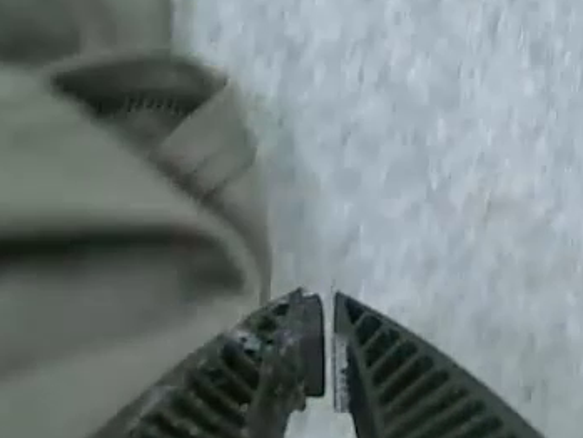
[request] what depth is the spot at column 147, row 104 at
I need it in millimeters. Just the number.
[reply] 199
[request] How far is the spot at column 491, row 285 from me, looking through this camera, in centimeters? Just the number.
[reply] 24.6
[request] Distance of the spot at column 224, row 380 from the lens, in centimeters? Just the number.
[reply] 11.2
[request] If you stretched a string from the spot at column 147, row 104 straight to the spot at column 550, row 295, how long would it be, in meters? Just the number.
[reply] 0.146
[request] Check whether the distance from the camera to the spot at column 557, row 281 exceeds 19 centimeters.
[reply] yes
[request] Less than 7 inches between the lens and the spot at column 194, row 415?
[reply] yes
